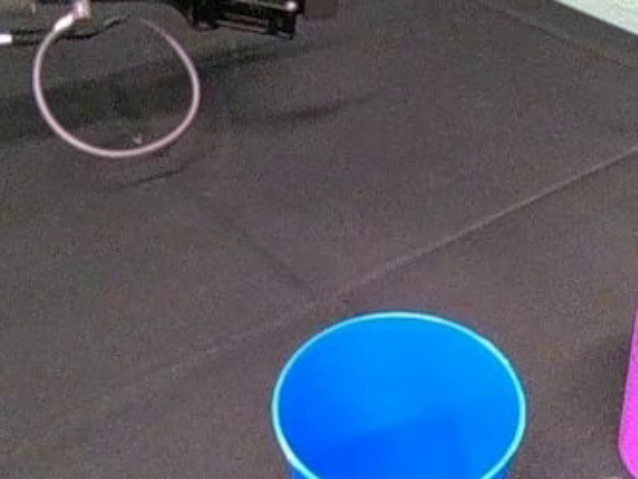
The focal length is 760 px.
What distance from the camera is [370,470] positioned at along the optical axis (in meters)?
0.241

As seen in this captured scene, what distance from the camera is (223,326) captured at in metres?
0.330

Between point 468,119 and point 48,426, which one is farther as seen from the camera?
point 468,119

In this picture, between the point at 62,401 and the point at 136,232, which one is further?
the point at 136,232

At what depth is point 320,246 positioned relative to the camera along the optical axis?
37.2 centimetres

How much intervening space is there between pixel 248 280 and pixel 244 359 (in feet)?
0.166

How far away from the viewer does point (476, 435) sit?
0.213 meters

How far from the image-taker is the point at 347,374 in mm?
217

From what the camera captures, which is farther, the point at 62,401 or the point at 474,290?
the point at 474,290

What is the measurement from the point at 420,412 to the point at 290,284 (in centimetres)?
13.5

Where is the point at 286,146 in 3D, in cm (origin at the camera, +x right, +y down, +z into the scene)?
(-1.8, -5.3, 44.9)

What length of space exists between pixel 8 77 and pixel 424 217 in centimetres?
31.9

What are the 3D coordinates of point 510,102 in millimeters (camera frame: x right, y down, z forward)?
(121, -86, 481)

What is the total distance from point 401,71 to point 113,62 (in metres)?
0.200

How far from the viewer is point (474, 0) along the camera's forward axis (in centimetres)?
61.7

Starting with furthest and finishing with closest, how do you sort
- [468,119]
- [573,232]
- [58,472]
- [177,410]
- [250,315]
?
[468,119], [573,232], [250,315], [177,410], [58,472]

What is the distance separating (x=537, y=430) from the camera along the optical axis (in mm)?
276

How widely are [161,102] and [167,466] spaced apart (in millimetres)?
285

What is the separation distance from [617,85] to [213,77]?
0.267 m

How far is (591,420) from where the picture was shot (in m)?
0.278

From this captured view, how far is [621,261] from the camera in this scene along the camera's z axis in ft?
1.153

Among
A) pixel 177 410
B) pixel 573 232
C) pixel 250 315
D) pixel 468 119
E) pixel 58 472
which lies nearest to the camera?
pixel 58 472

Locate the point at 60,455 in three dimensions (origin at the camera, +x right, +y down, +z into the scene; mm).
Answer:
(-96, 80, 278)
